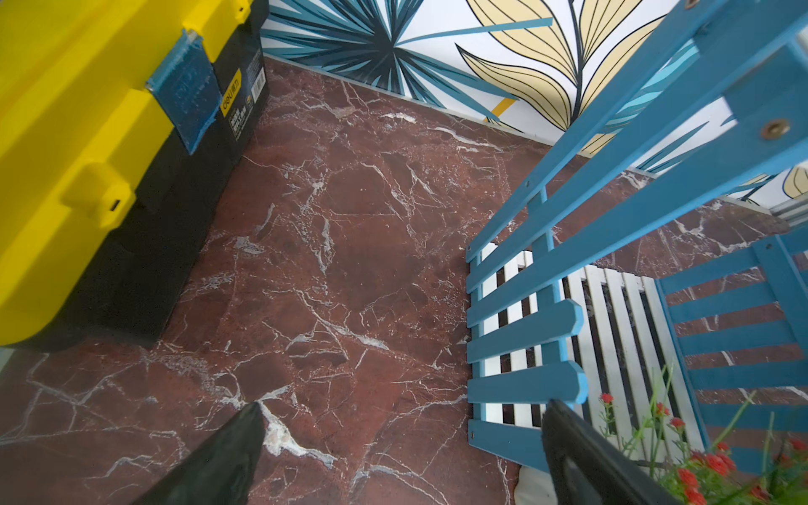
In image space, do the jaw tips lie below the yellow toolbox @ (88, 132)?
Yes.
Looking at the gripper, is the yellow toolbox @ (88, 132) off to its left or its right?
Going by the photo, left.
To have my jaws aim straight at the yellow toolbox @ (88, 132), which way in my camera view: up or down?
Up, in the image.
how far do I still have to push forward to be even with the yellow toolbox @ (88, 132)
Roughly 0.105 m.
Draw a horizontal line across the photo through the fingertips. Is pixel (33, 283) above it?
Yes.
